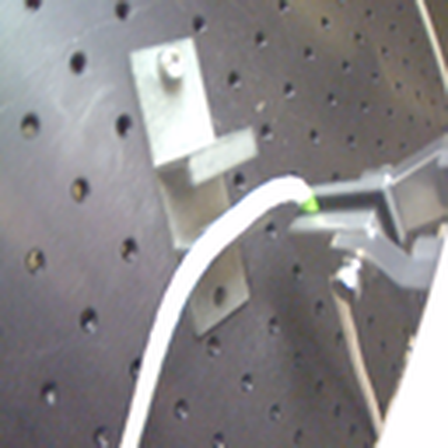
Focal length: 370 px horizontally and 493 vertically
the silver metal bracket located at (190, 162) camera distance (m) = 0.113
